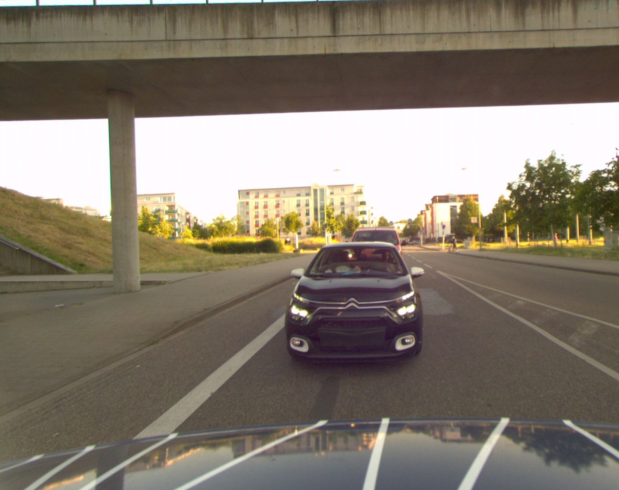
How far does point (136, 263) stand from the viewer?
11.3 m

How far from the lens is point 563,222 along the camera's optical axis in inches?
910

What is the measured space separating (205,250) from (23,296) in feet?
68.8

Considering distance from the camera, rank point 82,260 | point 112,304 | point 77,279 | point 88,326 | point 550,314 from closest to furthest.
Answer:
point 550,314 < point 88,326 < point 112,304 < point 77,279 < point 82,260

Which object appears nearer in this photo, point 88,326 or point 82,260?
point 88,326

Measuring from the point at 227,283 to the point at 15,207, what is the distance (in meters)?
16.6

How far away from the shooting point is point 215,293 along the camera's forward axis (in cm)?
1106

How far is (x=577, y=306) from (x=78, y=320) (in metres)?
10.5

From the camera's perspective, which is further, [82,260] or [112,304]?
[82,260]

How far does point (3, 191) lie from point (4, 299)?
50.0 feet

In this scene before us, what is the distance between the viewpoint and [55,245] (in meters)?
19.9

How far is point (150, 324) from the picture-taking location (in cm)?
751

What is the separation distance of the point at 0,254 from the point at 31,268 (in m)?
1.37

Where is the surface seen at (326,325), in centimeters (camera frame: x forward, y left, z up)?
(376, -23, -85)

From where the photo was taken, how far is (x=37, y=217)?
23.0m

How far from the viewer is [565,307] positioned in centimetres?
686

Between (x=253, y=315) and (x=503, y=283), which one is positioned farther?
(x=503, y=283)

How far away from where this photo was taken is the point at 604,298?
24.9 feet

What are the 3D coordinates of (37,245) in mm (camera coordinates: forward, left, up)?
(18990, 11655, 7)

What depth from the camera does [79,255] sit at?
64.8 feet

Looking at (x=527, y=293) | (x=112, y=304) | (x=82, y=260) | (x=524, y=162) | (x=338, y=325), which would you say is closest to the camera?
(x=338, y=325)

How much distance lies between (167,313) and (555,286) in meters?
10.8

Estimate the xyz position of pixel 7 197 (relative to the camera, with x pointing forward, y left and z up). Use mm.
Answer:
(24161, 16274, 2662)
